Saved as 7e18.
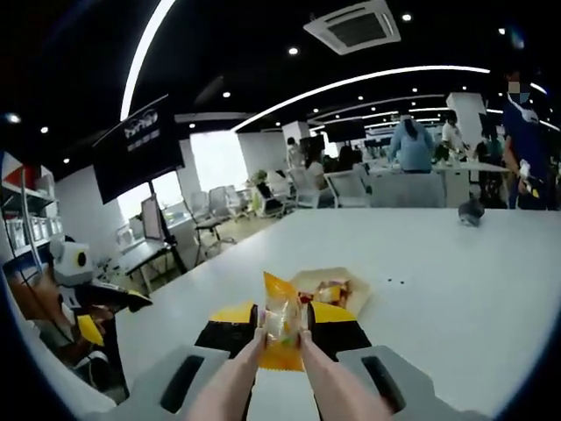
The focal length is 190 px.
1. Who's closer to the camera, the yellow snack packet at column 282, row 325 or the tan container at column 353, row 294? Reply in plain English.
The yellow snack packet is nearer the lens.
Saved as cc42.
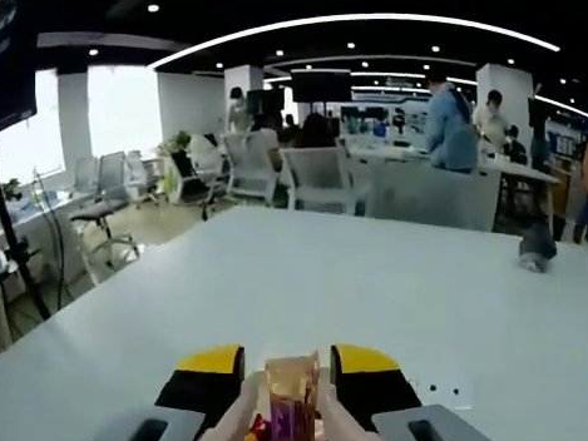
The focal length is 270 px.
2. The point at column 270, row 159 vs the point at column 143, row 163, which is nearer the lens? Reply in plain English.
the point at column 270, row 159
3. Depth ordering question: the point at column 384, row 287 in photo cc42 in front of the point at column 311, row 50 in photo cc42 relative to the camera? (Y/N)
Y.
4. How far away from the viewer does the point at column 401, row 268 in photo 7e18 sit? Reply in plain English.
The camera is 0.41 m from the point at column 401, row 268 in photo 7e18.
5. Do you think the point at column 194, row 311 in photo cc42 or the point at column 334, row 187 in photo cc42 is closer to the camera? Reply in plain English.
The closer one is the point at column 194, row 311 in photo cc42.
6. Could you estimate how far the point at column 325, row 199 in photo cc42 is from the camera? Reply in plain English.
Around 1.75 m.
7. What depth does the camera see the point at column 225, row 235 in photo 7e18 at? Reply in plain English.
3.64 m or so.
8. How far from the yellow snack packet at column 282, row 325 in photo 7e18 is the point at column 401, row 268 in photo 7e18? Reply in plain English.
Just about 0.45 m.
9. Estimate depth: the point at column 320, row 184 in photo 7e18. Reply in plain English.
I'd say 2.17 m.
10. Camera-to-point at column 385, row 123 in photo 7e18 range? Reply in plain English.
That's 5.26 m.
